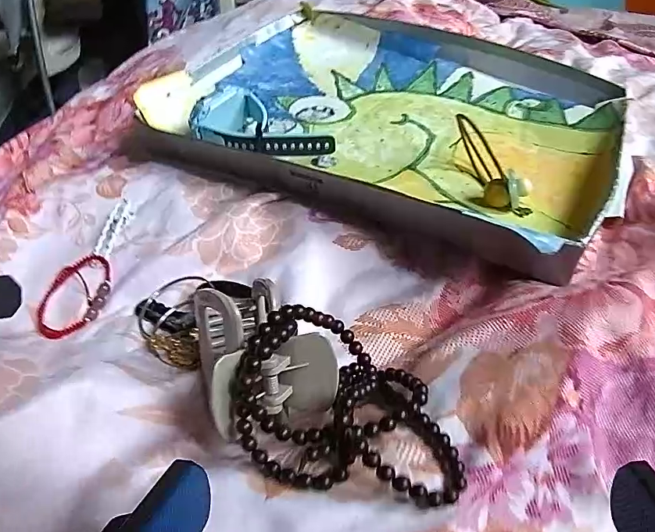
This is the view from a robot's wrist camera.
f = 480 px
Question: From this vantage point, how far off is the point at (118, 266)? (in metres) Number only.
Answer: 0.276

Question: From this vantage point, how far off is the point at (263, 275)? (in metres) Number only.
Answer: 0.263

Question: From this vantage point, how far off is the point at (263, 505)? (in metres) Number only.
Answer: 0.138

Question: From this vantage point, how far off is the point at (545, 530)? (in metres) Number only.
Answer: 0.139

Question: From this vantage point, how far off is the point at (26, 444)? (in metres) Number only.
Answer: 0.152

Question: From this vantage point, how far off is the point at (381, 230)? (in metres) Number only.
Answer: 0.289

